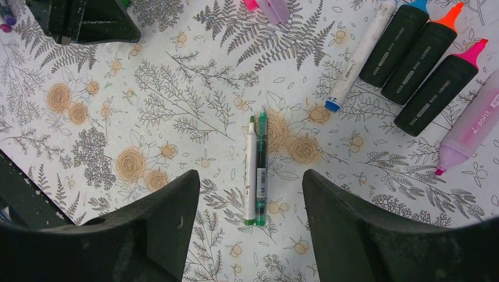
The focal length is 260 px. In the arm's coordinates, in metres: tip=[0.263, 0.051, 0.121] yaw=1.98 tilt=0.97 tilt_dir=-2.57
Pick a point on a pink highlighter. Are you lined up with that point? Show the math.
Pink highlighter: pixel (471, 126)
Spot straight below the gripper: (279, 170)
Offset right in the picture ≈ 0.165 m
Offset up in the picture ≈ 0.037 m
Picture right, in the arm's axes = (cos(yaw), sin(yaw)) = (cos(1.98), sin(1.98)) = (-0.398, 0.917)
Picture up, in the arm's axes = (-sin(yaw), cos(yaw)) = (-0.917, -0.398)
Move = offset right × picture right + offset up × picture up = 0.165 × (-0.398, 0.917) + 0.037 × (-0.917, -0.398) = (-0.100, 0.137) m
Goal = tip + move = (0.263, 0.051) + (-0.100, 0.137) = (0.163, 0.188) m
Distance to move = √((-0.100)² + 0.137²) = 0.170 m
Lined up (within 0.02 m)? 0.170 ≥ 0.02, so no
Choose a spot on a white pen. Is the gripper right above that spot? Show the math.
White pen: pixel (359, 59)
Spot straight below the gripper: (279, 170)
Offset right in the picture ≈ 0.079 m
Offset up in the picture ≈ 0.104 m
Picture right, in the arm's axes = (cos(yaw), sin(yaw)) = (cos(1.98), sin(1.98)) = (-0.398, 0.917)
Picture up, in the arm's axes = (-sin(yaw), cos(yaw)) = (-0.917, -0.398)
Move = offset right × picture right + offset up × picture up = 0.079 × (-0.398, 0.917) + 0.104 × (-0.917, -0.398) = (-0.127, 0.031) m
Goal = tip + move = (0.263, 0.051) + (-0.127, 0.031) = (0.136, 0.082) m
Distance to move = √((-0.127)² + 0.031²) = 0.131 m
Lined up (within 0.02 m)? 0.131 ≥ 0.02, so no
